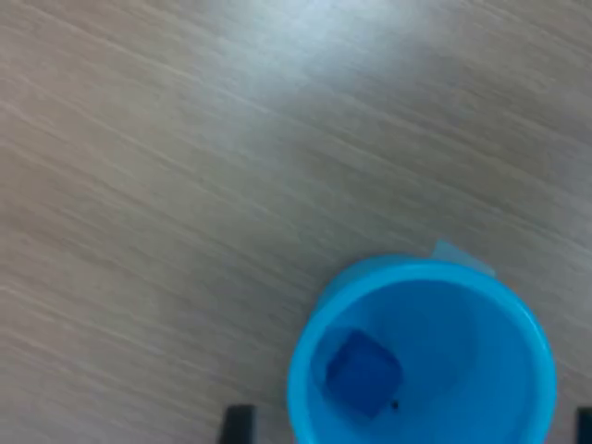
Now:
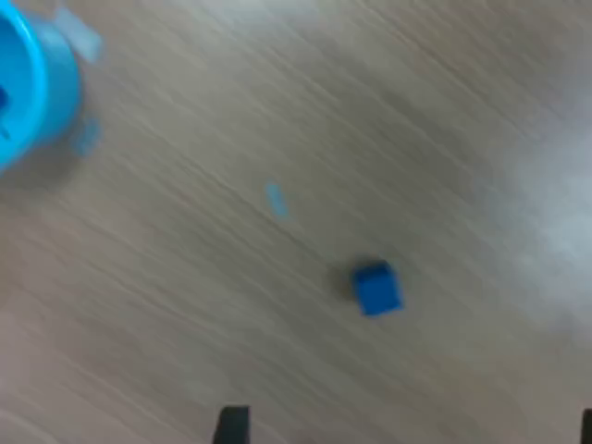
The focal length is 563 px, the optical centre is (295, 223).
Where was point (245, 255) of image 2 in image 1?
out of view
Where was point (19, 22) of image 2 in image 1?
[530, 322]
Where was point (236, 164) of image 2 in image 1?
out of view
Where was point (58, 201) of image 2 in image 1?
out of view
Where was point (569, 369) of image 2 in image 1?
out of view
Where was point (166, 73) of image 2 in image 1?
[582, 302]
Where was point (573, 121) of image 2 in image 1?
out of view
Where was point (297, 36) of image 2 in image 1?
out of view
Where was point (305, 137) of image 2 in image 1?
out of view
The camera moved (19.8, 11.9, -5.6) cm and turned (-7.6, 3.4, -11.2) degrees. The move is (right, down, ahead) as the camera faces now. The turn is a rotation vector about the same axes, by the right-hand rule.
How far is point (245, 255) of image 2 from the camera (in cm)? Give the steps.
Match in image 1: out of view, so can't triangulate
Estimated depth ≈ 38.0 cm
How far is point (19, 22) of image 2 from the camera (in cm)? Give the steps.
Match in image 1: (530, 322)
Lens distortion: small
Without the rotation = (530, 322) rotated by (7.6, -3.4, 11.2) degrees = (472, 284)
Shift in x = 472 - 19 = 453 px
Pixels from centre = 472 - 295 = 177 px
Depth = (focal length · move right - pixels from centre · move ahead) / shift = (563 · 19.8 - 177 · (-5.6)) / 453 = (11147.4 - (-991.2)) / 453 = 12138.6 / 453 = 26.8 cm
